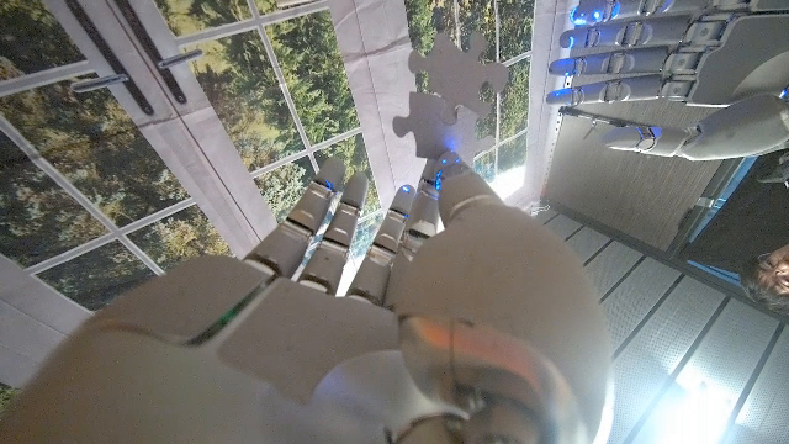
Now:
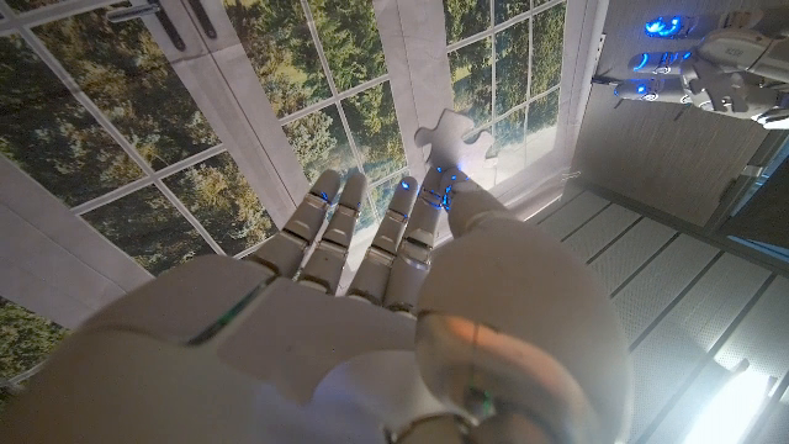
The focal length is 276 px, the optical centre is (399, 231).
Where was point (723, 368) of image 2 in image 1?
[684, 390]
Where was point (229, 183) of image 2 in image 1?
[198, 234]
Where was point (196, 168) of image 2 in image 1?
[163, 222]
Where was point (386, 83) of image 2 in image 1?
[359, 135]
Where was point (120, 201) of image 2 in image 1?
[80, 258]
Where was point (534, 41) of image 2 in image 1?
[501, 92]
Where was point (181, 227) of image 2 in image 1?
[146, 279]
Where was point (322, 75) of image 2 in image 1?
[294, 131]
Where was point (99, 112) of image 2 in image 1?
[59, 176]
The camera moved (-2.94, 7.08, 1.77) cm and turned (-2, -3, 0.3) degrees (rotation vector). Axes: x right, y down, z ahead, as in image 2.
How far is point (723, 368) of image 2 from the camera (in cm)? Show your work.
In image 1: (684, 390)
Lens distortion: small, but non-square pixels can throw off triangulation
Depth by eye ≈ 120.4 cm
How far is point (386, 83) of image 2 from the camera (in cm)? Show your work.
In image 1: (359, 135)
Lens distortion: small, but non-square pixels can throw off triangulation
Depth by eye ≈ 55.8 cm
